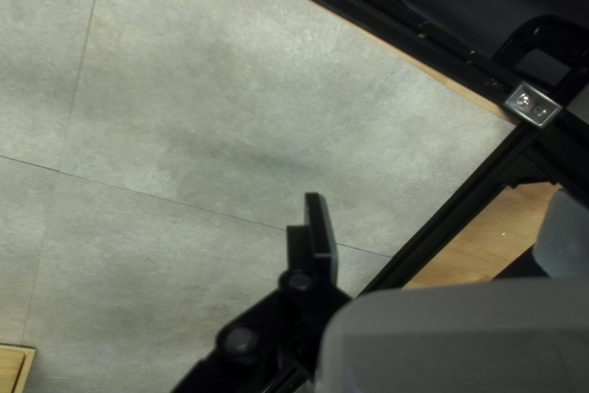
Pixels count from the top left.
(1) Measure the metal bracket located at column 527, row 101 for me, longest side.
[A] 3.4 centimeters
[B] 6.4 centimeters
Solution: A
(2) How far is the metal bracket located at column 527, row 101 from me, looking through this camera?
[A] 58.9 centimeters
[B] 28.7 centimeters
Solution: B
